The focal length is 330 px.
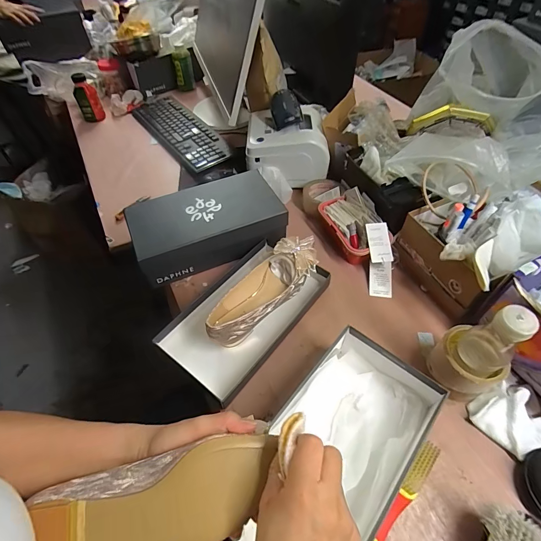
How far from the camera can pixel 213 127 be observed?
974 mm

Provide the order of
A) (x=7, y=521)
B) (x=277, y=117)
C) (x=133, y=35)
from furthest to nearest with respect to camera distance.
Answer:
(x=133, y=35) → (x=277, y=117) → (x=7, y=521)

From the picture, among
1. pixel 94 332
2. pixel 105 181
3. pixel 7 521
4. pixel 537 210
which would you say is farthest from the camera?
pixel 94 332

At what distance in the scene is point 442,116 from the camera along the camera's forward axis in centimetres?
68.0

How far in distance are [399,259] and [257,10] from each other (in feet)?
1.92

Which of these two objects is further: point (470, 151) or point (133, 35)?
point (133, 35)

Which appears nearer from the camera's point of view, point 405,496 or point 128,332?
point 405,496

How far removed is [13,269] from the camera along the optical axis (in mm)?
1496

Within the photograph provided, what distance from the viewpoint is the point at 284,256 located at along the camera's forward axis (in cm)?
59.5

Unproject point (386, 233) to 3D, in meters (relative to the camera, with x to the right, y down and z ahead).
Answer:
(0.224, -0.072, 0.631)

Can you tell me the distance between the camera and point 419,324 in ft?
2.02

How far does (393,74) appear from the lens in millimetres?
1918

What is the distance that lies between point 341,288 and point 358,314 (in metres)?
0.06

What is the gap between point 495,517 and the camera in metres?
0.36

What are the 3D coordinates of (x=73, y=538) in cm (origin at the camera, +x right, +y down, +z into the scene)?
(-16.2, 22.1, 26.9)

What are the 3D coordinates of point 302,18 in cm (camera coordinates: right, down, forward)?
(8.3, -65.7, 85.1)

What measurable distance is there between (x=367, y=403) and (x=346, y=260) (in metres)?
0.29

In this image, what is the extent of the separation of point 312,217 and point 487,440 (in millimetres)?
517

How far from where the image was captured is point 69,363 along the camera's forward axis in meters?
1.36

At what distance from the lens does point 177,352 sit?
0.55 metres

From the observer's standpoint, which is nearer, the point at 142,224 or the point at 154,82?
the point at 142,224

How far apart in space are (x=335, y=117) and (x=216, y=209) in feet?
1.26

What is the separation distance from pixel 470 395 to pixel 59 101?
1.42m
